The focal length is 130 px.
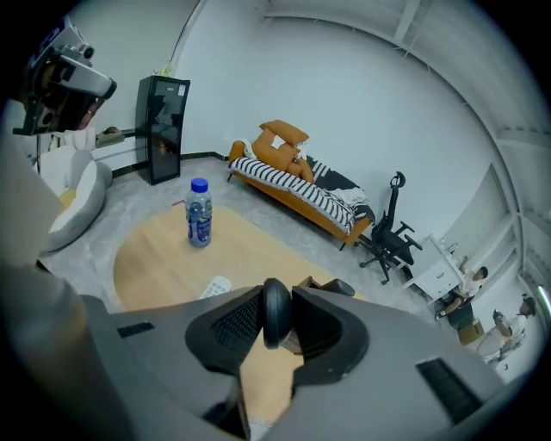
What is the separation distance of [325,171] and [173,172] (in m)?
1.852

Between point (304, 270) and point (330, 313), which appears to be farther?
point (304, 270)

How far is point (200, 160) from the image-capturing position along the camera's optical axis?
5.945ft

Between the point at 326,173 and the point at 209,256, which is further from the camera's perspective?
the point at 326,173

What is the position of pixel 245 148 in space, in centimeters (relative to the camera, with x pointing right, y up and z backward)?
(-36.8, 86.1, -138.5)

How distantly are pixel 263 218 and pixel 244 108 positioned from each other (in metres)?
1.810

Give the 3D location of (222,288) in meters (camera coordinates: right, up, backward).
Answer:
(-0.138, -0.167, -0.294)

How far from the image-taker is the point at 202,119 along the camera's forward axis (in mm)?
1485

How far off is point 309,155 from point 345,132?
56.2 centimetres

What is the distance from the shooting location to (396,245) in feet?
3.656

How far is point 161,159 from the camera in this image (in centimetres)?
98.8

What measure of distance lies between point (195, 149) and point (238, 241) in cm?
212.4

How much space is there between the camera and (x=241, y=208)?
132.8 centimetres

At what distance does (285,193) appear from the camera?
51.45 inches

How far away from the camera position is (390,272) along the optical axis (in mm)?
1513

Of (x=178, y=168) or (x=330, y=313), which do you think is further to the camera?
(x=178, y=168)

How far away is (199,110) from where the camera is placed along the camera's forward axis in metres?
1.345

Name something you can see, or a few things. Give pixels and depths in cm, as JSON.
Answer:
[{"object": "slim black remote", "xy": [276, 311], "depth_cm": 8.2}]
